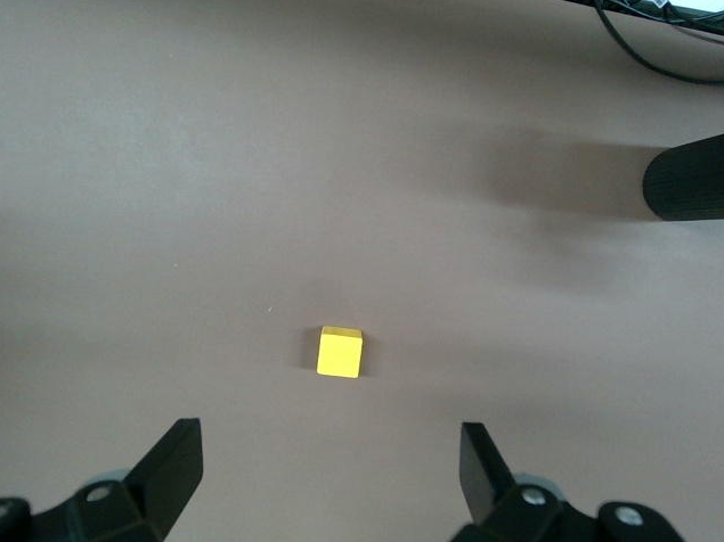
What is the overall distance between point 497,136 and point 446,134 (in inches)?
2.58

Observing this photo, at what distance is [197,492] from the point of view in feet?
1.93

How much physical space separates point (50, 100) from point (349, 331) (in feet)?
1.51

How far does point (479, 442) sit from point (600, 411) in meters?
0.57

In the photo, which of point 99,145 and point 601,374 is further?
point 601,374

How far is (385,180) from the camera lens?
1.828 feet

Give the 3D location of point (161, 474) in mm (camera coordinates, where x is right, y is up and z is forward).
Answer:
(-55, -56, 120)

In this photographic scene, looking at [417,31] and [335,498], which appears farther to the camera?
[335,498]

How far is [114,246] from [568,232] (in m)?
0.58

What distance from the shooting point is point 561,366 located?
58.9cm

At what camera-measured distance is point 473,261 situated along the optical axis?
57.1 centimetres

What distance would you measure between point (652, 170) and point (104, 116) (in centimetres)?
68.7

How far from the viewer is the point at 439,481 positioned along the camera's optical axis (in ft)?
1.97

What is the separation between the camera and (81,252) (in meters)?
0.55

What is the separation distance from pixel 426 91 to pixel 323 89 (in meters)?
0.13

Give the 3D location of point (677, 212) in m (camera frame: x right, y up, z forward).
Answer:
(0.381, 0.071, 0.526)

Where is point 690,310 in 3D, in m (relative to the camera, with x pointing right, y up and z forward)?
(0.444, -0.053, 0.588)

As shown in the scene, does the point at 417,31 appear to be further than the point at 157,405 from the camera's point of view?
No

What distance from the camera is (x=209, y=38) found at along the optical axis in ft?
1.75

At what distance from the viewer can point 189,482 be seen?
0.457ft

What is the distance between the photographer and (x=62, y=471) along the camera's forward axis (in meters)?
0.58
